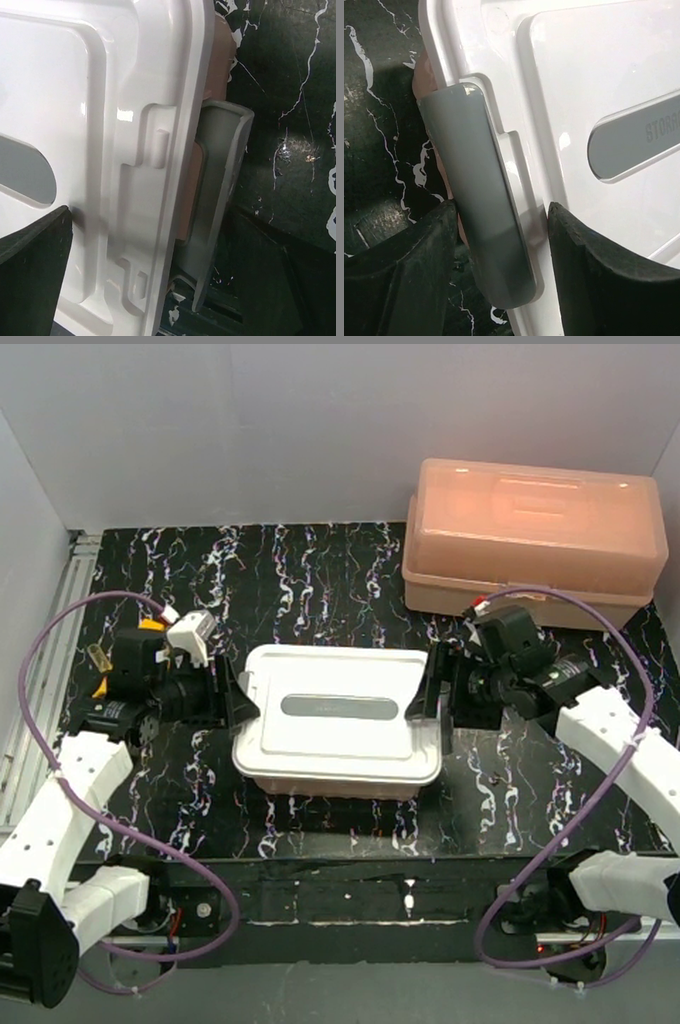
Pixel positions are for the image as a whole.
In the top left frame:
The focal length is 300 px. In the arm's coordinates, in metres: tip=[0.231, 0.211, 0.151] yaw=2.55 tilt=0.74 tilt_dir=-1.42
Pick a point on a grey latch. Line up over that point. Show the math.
Grey latch: pixel (216, 182)
Going straight down, the gripper lands at: (148, 210)
Offset right in the picture ≈ 0.033 m
Offset up in the picture ≈ 0.021 m
Picture right, in the arm's axes = (cos(yaw), sin(yaw)) = (cos(2.55), sin(2.55)) = (-0.830, 0.558)
Picture up, in the arm's axes = (-sin(yaw), cos(yaw)) = (-0.558, -0.830)
Move = offset right × picture right + offset up × picture up = 0.033 × (-0.830, 0.558) + 0.021 × (-0.558, -0.830) = (-0.039, 0.001) m
New position = tip + move = (0.231, 0.211) + (-0.039, 0.001) = (0.192, 0.212) m
Distance to move = √((-0.039)² + 0.001²) = 0.039 m
Lined up before moving (within 0.02 m)? 0.039 ≥ 0.02, so no
